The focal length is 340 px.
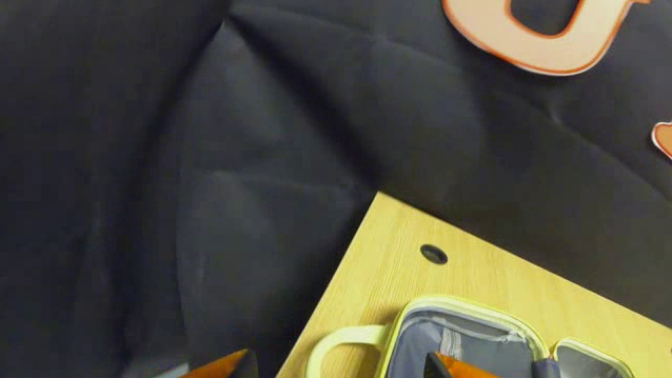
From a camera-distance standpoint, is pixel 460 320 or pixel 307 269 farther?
pixel 307 269

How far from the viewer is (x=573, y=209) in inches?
21.71

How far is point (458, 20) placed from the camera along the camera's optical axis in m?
0.481

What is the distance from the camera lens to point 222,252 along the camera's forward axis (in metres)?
0.753

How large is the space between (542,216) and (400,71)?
1.394 feet

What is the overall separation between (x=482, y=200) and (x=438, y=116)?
211mm

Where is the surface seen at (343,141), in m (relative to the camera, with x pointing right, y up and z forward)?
(0.016, 0.108, 0.669)

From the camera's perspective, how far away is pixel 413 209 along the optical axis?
26.91 inches

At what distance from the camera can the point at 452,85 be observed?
0.549 m

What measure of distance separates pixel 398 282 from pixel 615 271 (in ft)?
1.841

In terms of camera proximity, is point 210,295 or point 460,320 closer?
point 460,320

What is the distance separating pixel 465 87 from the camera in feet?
1.780

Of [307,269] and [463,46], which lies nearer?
[463,46]

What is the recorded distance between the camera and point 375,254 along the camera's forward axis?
49.8cm

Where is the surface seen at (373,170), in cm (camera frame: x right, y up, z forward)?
(7.6, 4.4, 68.2)

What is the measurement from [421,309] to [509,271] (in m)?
0.346

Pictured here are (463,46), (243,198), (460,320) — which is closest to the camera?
(460,320)

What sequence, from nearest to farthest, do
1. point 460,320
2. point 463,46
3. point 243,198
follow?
point 460,320
point 463,46
point 243,198

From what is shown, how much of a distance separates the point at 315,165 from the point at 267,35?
0.325 m

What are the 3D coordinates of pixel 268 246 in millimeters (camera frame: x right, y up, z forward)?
(-156, -149, 749)

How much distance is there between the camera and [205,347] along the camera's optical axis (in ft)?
2.790

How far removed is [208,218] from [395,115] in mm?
480

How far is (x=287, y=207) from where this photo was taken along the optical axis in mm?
725
